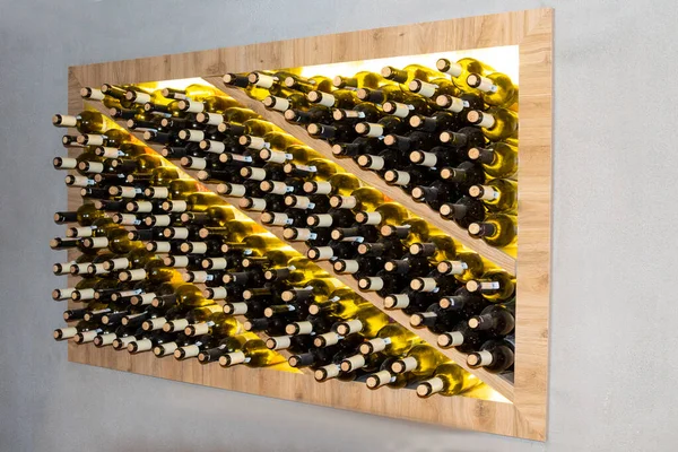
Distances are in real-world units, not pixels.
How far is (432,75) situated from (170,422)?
4.25ft

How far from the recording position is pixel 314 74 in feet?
6.97

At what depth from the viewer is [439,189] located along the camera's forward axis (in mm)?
1791

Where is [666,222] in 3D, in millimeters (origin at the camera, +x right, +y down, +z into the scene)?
(652, -8, 1637)

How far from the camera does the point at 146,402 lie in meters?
2.50

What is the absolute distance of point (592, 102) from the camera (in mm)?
1713

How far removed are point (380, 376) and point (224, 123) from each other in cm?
77

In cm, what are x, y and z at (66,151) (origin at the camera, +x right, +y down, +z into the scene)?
(-87, -24, 262)

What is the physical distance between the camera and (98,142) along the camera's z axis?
2.38m

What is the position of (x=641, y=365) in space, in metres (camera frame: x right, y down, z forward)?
(0.61, 0.28, 1.67)

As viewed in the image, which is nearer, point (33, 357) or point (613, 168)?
point (613, 168)

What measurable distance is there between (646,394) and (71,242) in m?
1.63

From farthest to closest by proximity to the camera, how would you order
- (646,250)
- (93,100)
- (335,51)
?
(93,100) → (335,51) → (646,250)

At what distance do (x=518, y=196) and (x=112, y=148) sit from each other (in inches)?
46.8

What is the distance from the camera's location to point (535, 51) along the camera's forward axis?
5.70 feet

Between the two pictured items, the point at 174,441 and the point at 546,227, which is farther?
the point at 174,441

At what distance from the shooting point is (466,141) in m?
1.77

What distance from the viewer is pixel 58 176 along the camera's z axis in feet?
8.68

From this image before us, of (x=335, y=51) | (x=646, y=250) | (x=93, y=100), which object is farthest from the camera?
(x=93, y=100)

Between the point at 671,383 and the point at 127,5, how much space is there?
184cm

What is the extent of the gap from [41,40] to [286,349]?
1.39m

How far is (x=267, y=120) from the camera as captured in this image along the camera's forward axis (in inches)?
82.6

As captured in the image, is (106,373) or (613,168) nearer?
(613,168)
